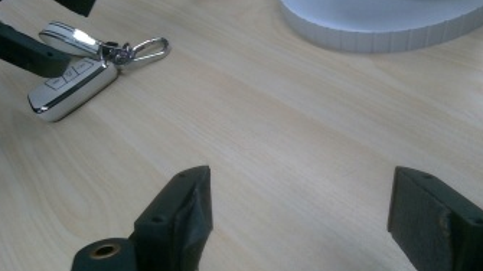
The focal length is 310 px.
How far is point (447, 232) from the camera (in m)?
0.073
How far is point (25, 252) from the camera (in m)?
0.182
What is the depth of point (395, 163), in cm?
15.8
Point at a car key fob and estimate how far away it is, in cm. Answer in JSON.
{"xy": [65, 91], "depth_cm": 23.2}
